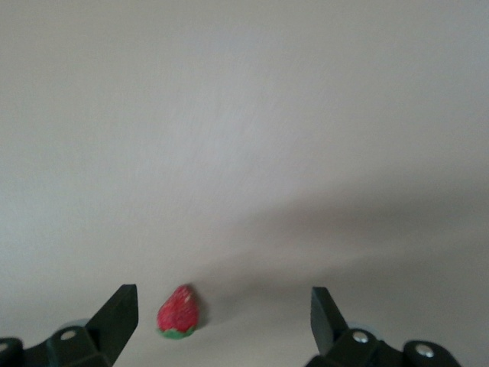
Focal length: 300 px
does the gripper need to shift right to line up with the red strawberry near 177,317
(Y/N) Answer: N.
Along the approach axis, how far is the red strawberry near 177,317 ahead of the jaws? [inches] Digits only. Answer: 2.2
